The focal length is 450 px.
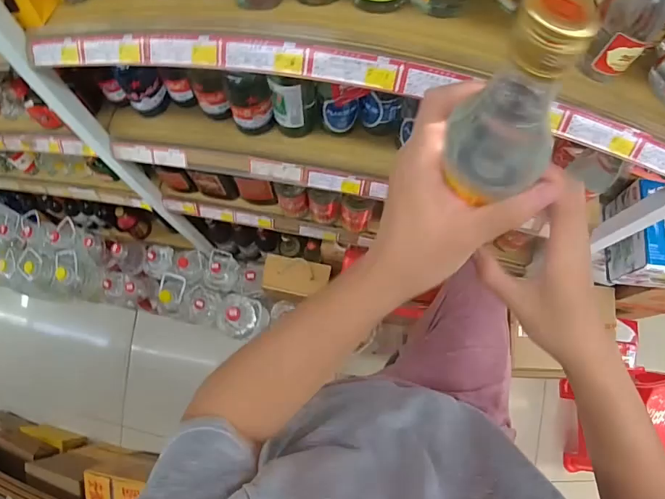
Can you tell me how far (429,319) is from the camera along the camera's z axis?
0.88 metres

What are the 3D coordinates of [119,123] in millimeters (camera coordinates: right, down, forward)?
(-395, -234, 734)

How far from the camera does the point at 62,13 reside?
1.472 feet

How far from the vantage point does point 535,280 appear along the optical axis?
0.32 metres

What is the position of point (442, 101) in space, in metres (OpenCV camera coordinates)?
(0.064, -0.091, 0.255)

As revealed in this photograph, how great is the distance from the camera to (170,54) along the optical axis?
1.454 feet

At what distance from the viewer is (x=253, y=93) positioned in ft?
2.02

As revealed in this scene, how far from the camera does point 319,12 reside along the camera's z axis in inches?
16.95

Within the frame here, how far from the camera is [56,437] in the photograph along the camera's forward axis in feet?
4.37

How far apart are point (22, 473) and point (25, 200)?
0.94 meters

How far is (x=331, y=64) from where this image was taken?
42.9 centimetres

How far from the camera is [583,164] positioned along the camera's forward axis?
58.9cm

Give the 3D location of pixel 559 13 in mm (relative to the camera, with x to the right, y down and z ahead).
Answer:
(78, -89, 131)

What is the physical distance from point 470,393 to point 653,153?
449 millimetres
